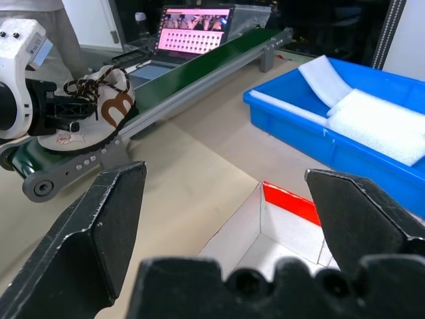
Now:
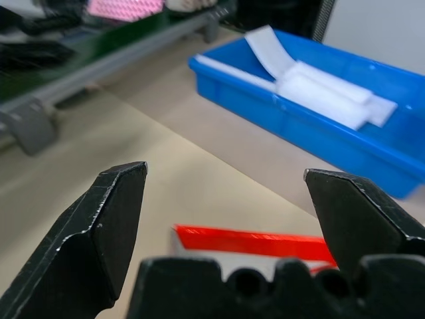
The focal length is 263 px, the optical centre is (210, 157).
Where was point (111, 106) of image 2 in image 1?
[175, 135]
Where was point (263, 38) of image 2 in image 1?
[317, 67]
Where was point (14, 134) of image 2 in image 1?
[100, 163]
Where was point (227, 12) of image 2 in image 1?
[282, 41]
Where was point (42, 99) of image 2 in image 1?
[122, 134]
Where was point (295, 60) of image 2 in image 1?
[352, 88]
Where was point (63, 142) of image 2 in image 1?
hidden
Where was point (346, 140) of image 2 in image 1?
[399, 176]
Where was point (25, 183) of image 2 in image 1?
hidden
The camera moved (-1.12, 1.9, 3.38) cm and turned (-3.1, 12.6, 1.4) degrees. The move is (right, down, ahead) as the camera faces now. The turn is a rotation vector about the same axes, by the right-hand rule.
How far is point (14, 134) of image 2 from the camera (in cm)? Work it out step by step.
Match in image 1: (100, 163)
Lens distortion: small
Without the rotation = (100, 163) rotated by (3.1, -12.6, -1.4) degrees = (24, 152)
Parallax in y = 152 - 134 = 18 px
Pixels from centre = 152 - 157 = -5 px
Depth = (focal length · move down - pixels from centre · move ahead) / parallax = (263 · 1.9 - (-5) · 3.38) / 18 = (499.7 - (-16.9)) / 18 = 516.6 / 18 = 28.7 cm
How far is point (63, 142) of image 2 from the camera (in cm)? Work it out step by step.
Match in image 1: hidden, so can't triangulate
Estimated depth ≈ 33.6 cm
